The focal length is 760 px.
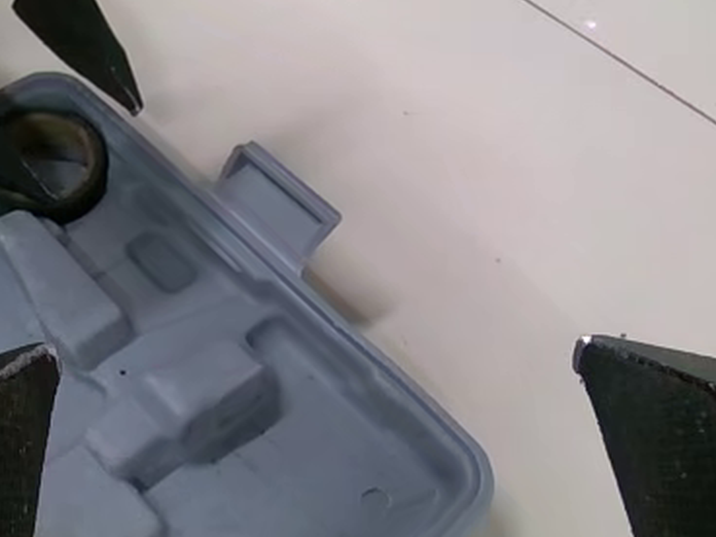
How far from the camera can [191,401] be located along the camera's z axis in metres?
0.19

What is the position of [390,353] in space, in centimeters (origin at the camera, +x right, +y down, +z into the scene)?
(0.9, 2.5, 23.0)

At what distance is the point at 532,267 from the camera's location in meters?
0.26

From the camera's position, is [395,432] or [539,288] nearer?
[395,432]

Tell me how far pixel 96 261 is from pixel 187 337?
3.9 cm

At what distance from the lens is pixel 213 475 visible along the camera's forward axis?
0.19 metres

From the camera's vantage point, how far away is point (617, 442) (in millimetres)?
98

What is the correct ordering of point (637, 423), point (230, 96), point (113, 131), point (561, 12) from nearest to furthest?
point (637, 423), point (113, 131), point (230, 96), point (561, 12)

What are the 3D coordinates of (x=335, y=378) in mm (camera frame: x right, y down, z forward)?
(-7, 30, 211)

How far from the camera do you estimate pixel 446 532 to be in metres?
0.18

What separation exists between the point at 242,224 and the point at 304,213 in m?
0.02

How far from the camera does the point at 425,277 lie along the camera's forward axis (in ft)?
0.81

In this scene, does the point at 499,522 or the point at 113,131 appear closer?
the point at 499,522

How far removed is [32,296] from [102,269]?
23mm

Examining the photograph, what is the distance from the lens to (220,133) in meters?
0.27

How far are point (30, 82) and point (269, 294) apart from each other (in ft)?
0.37

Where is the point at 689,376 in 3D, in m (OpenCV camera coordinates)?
(0.034, 0.011, 0.084)

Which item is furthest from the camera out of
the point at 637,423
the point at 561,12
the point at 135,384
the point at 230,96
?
the point at 561,12

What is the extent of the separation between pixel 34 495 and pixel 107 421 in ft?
0.36

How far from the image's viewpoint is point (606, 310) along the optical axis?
9.88 inches

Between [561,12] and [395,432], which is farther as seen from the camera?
[561,12]

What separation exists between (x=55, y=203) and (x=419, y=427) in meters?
0.13

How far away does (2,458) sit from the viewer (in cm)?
7.6
